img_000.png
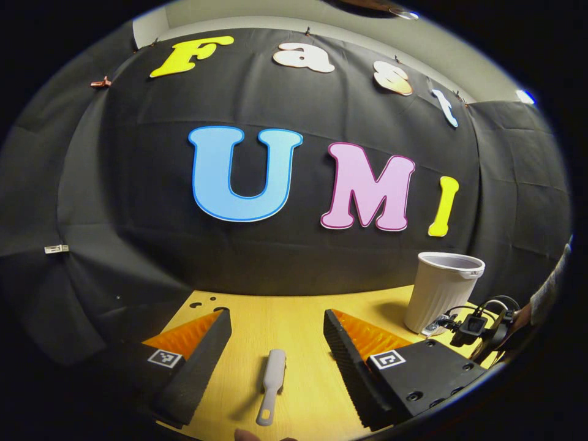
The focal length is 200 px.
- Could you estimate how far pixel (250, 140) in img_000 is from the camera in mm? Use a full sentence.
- Pixel (250, 140) in img_000 sits 461 mm from the camera.
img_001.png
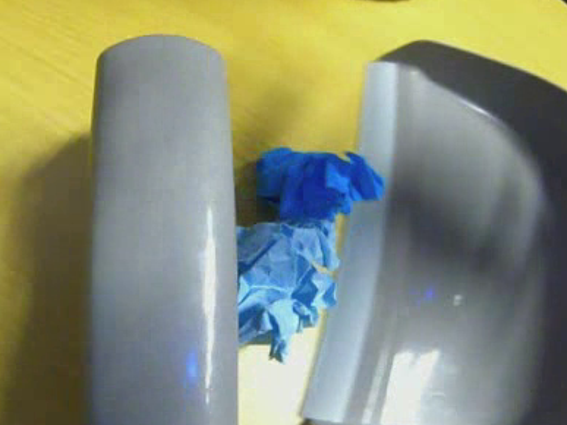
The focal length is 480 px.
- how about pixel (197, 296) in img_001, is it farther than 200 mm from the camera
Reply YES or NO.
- NO
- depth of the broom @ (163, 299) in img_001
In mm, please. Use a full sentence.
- The distance between the camera and the broom @ (163, 299) in img_001 comes out to 87 mm.
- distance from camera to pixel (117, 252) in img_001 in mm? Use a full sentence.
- Seen from the camera, pixel (117, 252) in img_001 lies at a depth of 89 mm.
